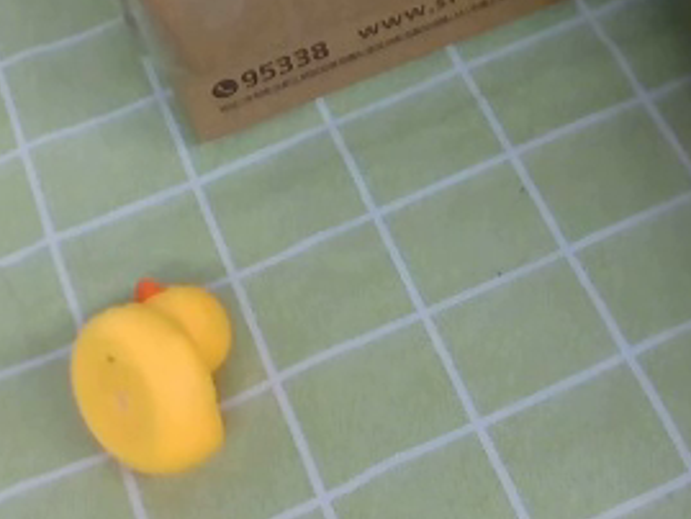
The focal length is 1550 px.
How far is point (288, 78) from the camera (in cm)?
50.8
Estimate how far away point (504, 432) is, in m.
0.443
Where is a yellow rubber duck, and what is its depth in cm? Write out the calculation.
Position in the image: (150, 376)
Edge pixels: (141, 470), (157, 283)
Size in the image = sqrt((157 - 141)^2 + (470 - 283)^2) = 188 px
Physical size ≈ 5.3 cm
Depth = focal length * physical size / size in the image = 1550 * 5.3 / 188 = 43.7 cm
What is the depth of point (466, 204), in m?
0.493
